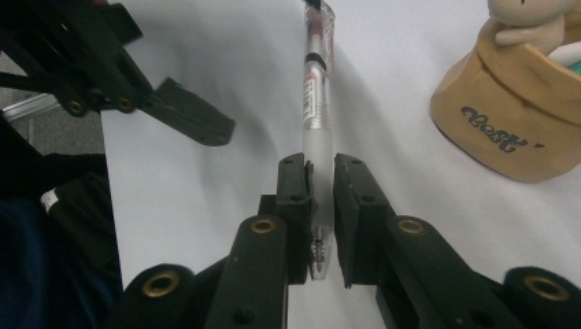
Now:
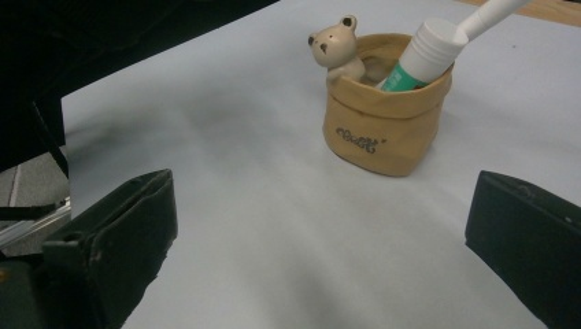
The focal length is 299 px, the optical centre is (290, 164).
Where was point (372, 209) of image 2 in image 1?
[478, 217]
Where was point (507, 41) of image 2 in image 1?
out of view
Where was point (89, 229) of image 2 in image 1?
on the gripper
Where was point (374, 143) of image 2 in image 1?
[520, 143]
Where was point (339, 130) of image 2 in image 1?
[466, 110]
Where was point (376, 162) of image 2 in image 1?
[502, 161]
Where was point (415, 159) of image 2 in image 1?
[562, 171]
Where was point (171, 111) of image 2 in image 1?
[223, 19]
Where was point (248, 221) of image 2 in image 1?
hidden
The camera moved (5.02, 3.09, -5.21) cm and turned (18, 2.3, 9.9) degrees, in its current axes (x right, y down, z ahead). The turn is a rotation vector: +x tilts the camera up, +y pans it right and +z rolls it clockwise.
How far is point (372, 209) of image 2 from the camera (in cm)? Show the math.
Match in image 1: (478, 217)
Lens distortion: small
With the camera's turn undone = (478, 217) rotated by (-18, -2.3, -9.9) degrees = (493, 283)
Shift in x = 493 - 372 = 121 px
Pixels from centre = 493 - 290 = 203 px
Depth = (focal length * move right - pixels from centre * move ahead) / shift = (299 * 5.02 - 203 * (-5.21)) / 121 = (1500.98 - (-1057.63)) / 121 = 2558.61 / 121 = 21.1 cm
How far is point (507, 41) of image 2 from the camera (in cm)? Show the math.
Match in image 1: out of view, so can't triangulate
Estimated depth: about 30.4 cm
